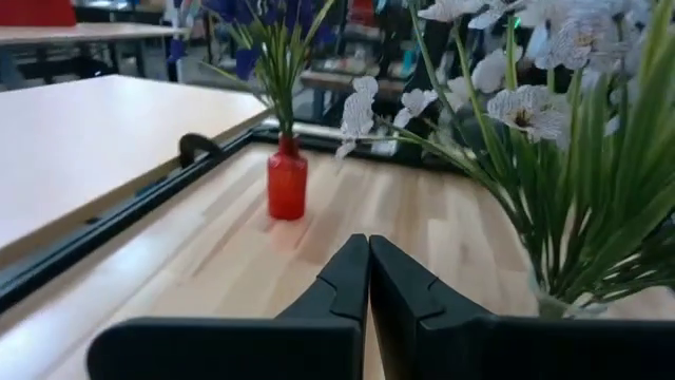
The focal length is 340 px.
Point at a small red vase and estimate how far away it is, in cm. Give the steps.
Pixel: (287, 164)
Opposite edges: (287, 136), (287, 220)
Apparent size = 220 - 136 = 84 px
Actual size ~ 12.6 cm
Distance from the camera = focal length * actual size / apparent size = 340 * 12.6 / 84 = 51.0 cm
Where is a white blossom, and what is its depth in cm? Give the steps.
Pixel: (533, 110)
Opposite edges: (526, 131), (531, 86)
Apparent size = sqrt((531 - 526)**2 + (131 - 86)**2) = 45 px
Actual size ~ 2.2 cm
Distance from the camera = focal length * actual size / apparent size = 340 * 2.2 / 45 = 16.6 cm
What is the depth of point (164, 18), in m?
4.294
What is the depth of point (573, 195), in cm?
19.2
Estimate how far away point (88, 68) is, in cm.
312.7
